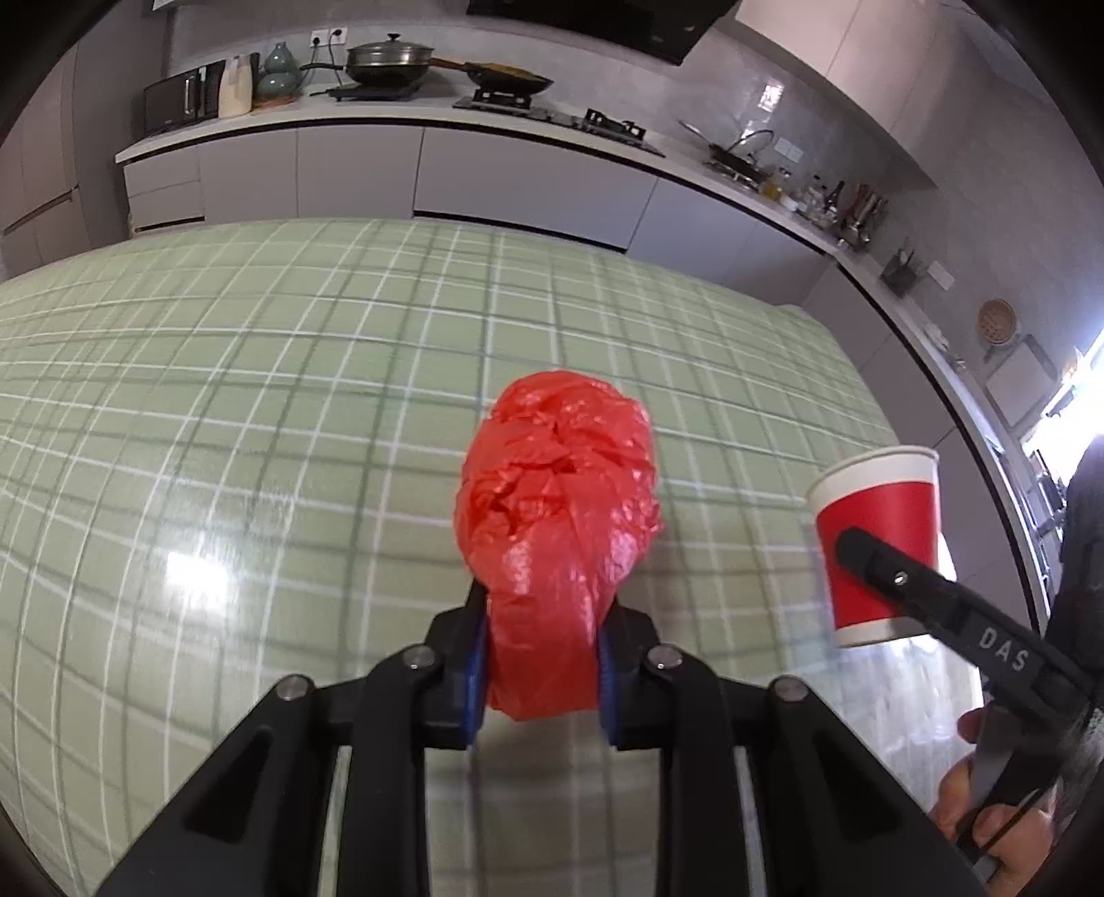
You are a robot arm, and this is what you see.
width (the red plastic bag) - 0.054 m.
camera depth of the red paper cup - 0.131 m.
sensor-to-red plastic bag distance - 0.101 m.
